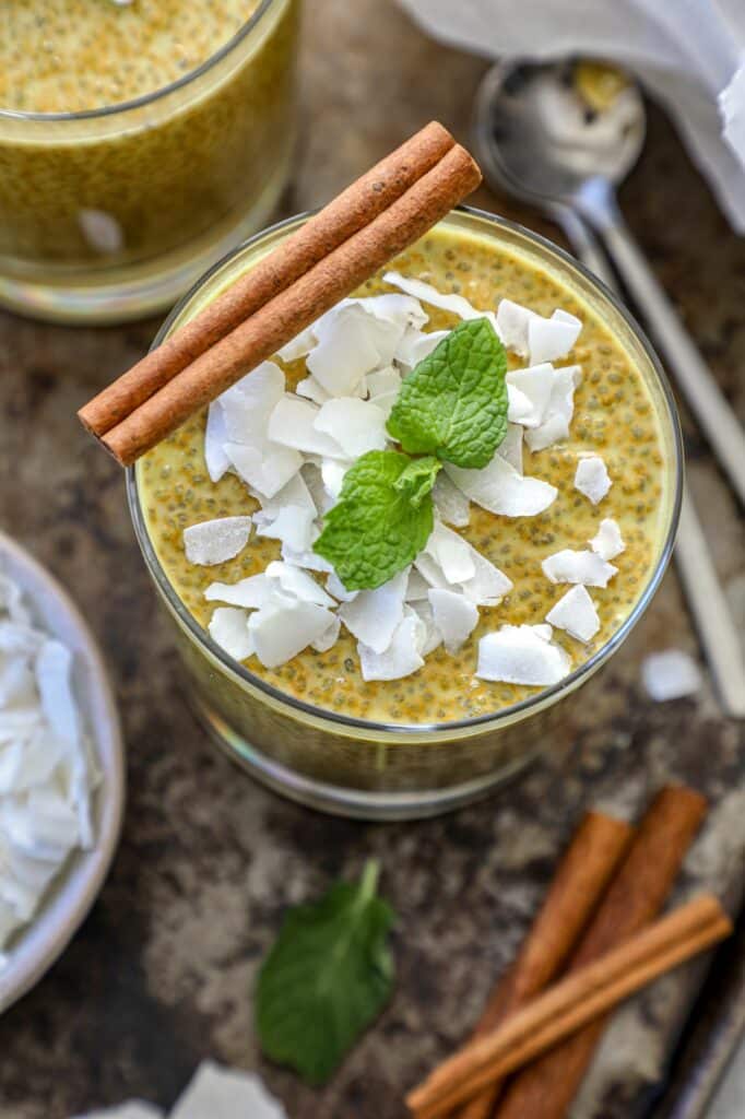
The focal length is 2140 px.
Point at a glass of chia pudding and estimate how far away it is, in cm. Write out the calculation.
Position in the image: (476, 554)
Opposite edges: (262, 778), (575, 263)
Apparent size = sqrt((575 - 262)^2 + (778 - 263)^2) = 603 px
Real size: about 9.2 cm
Depth = focal length * real size / apparent size = 2140 * 9.2 / 603 = 32.7 cm
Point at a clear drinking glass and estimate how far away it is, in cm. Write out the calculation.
Position in the image: (401, 750)
Opposite edges: (320, 808), (557, 248)
Apparent size = sqrt((557 - 320)^2 + (808 - 248)^2) = 608 px
Real size: about 9.7 cm
Depth = focal length * real size / apparent size = 2140 * 9.7 / 608 = 34.1 cm
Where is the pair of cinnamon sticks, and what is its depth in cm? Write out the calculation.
Position in the image: (283, 293)
Opposite edges: (102, 440), (464, 149)
Apparent size = sqrt((464 - 102)^2 + (440 - 149)^2) = 464 px
Real size: about 7.1 cm
Depth = focal length * real size / apparent size = 2140 * 7.1 / 464 = 32.7 cm
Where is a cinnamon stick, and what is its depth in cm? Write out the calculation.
Position in the image: (270, 275)
Opposite edges: (89, 426), (448, 131)
Apparent size = sqrt((448 - 89)^2 + (426 - 131)^2) = 465 px
Real size: about 7.1 cm
Depth = focal length * real size / apparent size = 2140 * 7.1 / 465 = 32.7 cm
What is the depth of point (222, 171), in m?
0.379
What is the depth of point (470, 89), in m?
0.428
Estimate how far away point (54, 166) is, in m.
0.354
